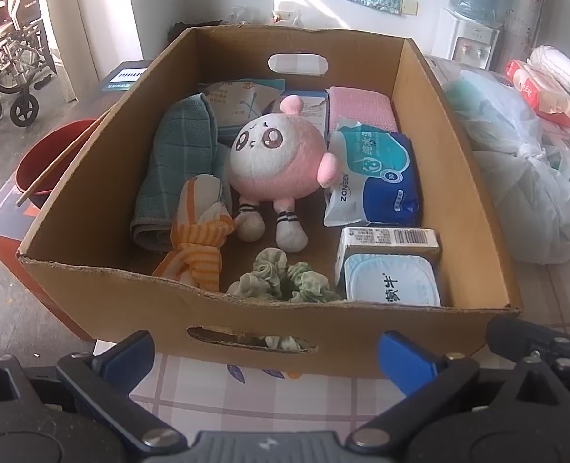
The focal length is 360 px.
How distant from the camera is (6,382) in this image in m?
0.07

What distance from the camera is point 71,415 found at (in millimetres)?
57

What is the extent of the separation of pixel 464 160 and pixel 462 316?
12.3 centimetres

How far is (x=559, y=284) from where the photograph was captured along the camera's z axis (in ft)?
1.02

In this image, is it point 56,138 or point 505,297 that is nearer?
point 505,297

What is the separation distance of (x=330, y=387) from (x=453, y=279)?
120 millimetres

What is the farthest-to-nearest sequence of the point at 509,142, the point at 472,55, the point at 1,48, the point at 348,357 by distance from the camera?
the point at 472,55 → the point at 1,48 → the point at 509,142 → the point at 348,357

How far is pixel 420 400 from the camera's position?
2.77 inches

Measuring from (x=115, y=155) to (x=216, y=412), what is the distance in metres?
0.23

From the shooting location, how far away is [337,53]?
0.42 meters

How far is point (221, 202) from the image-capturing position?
314 mm

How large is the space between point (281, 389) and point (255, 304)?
10.9cm

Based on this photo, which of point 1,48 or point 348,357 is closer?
point 348,357

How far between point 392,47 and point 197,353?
0.42 metres

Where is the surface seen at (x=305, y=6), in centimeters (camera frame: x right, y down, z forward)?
(12.5, -125.4, 169.9)

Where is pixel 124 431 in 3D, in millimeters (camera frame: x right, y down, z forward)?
(-31, 39, 57)

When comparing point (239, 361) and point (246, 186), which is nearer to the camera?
point (239, 361)

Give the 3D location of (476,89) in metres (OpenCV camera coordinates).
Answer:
(0.216, -0.162, 0.337)

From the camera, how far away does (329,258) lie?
0.31 meters

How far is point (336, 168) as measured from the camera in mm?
299

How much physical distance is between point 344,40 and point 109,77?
21.85 inches

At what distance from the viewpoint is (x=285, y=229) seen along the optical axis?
306mm

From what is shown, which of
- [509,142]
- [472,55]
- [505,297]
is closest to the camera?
[505,297]
